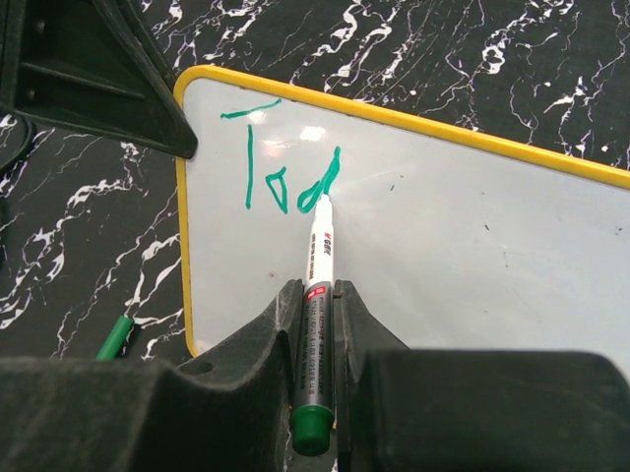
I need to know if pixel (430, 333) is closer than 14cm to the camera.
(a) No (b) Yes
a

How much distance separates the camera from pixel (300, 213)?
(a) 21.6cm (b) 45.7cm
a

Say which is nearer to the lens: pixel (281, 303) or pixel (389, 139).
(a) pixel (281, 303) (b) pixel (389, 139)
a

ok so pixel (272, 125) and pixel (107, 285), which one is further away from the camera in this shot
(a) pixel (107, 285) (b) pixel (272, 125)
a

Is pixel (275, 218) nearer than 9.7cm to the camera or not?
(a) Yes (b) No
b

